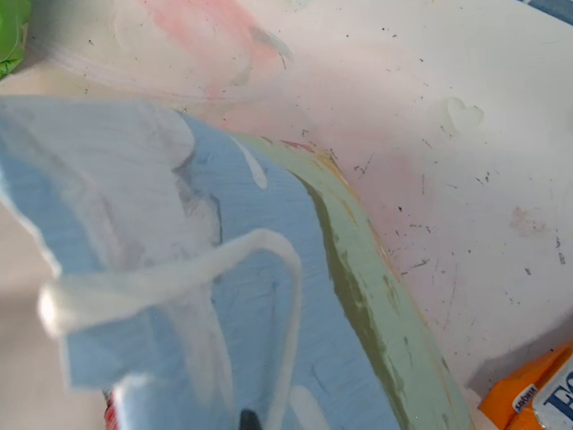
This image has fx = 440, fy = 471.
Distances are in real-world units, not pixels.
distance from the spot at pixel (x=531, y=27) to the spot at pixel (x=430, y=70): 123 millimetres
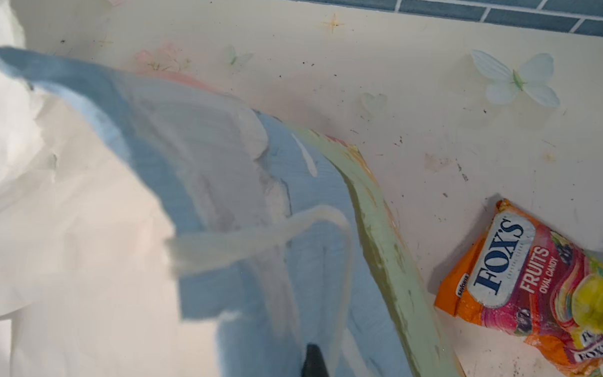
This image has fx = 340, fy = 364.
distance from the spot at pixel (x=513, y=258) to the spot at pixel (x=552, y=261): 30 millimetres
